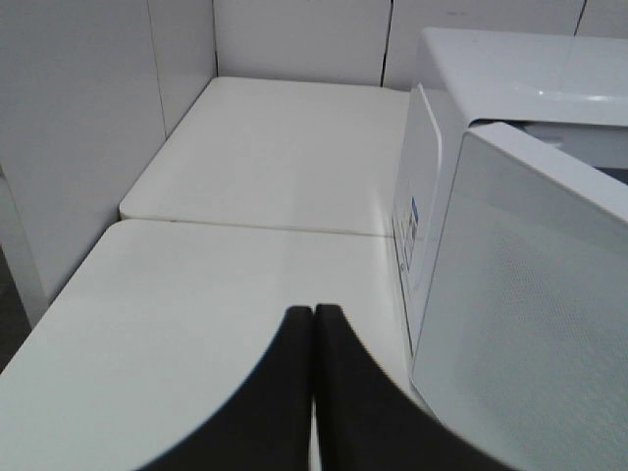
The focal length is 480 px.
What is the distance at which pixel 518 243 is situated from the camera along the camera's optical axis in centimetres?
27.6

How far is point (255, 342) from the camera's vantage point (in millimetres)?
461

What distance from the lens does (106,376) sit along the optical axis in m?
0.427

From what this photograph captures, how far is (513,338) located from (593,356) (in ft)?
0.177

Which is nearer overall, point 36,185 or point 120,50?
point 36,185

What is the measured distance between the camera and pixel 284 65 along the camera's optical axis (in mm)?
1032

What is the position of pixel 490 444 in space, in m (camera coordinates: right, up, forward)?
(0.122, -0.159, 0.336)

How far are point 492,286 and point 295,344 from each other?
0.782 feet

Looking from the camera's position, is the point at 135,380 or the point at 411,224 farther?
the point at 411,224

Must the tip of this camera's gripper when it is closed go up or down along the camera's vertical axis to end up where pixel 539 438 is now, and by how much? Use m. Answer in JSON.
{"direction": "down", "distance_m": 0.101}

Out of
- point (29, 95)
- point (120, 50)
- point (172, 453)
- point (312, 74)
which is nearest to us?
point (172, 453)

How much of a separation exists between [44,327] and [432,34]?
18.63 inches

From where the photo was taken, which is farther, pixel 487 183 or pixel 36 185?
pixel 36 185

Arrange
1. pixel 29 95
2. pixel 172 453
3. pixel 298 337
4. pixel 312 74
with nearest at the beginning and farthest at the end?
pixel 172 453, pixel 298 337, pixel 29 95, pixel 312 74

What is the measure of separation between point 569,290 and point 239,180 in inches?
20.59

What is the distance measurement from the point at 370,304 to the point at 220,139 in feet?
1.414

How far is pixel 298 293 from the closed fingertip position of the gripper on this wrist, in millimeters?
400

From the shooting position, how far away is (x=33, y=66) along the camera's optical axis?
17.56 inches

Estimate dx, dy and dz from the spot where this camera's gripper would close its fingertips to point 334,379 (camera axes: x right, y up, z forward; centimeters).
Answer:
(0.4, 0.3, -3.7)

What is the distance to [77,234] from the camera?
54.4cm

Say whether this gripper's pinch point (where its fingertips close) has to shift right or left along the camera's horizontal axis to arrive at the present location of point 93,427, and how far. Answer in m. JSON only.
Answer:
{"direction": "left", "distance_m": 0.173}

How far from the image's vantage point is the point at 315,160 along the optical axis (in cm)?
76.1

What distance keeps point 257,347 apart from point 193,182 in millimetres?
319

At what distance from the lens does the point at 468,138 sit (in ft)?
0.982

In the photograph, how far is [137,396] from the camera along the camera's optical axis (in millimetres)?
411

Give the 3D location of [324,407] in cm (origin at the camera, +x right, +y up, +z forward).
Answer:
(0.2, -3.6, 9.0)

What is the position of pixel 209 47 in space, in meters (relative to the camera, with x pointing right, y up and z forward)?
(-0.210, 0.340, 0.994)
